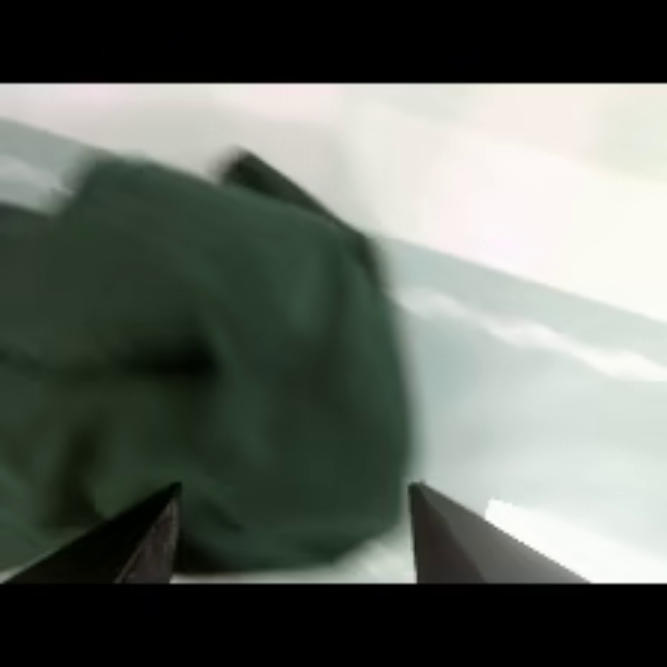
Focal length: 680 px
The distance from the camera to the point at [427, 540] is 7.0 in.
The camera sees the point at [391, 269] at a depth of 9.3 in.
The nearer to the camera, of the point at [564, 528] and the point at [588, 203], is the point at [588, 203].
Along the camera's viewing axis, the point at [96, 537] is 5.9 in out.
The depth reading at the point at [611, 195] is 8.0 in.
